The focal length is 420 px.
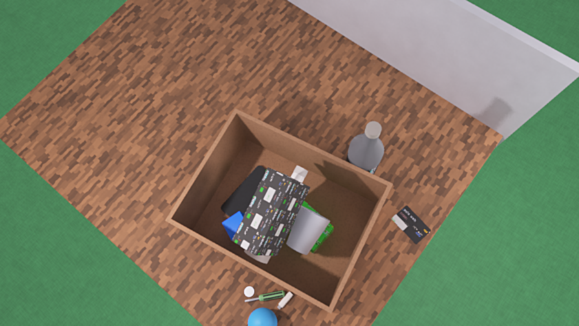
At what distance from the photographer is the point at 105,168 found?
3.737ft

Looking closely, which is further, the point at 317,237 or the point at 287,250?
the point at 287,250

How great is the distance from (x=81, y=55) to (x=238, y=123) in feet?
1.951

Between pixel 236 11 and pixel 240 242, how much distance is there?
0.758 meters

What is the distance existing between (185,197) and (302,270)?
33.5 centimetres

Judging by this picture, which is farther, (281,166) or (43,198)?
(43,198)

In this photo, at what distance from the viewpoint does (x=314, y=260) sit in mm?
1030

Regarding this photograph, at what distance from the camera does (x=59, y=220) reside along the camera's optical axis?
2054 mm

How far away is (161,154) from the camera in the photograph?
1143 mm

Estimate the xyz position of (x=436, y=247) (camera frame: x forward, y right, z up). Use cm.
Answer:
(192.1, 67.2, -38.5)

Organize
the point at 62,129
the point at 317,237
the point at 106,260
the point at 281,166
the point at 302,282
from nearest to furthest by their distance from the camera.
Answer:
the point at 317,237 → the point at 302,282 → the point at 281,166 → the point at 62,129 → the point at 106,260

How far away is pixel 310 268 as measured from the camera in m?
1.025

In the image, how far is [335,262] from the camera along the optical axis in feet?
3.366

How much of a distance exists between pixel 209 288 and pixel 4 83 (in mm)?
2031

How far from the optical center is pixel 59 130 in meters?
1.183

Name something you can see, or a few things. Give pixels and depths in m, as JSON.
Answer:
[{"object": "screwdriver", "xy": [269, 296], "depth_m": 0.996}, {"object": "bottle", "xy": [366, 149], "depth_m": 0.872}, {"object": "box", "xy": [271, 213], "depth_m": 0.836}]

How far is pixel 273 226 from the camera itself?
84.3 cm

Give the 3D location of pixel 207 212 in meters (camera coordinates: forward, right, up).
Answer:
(1.082, -0.210, -0.127)
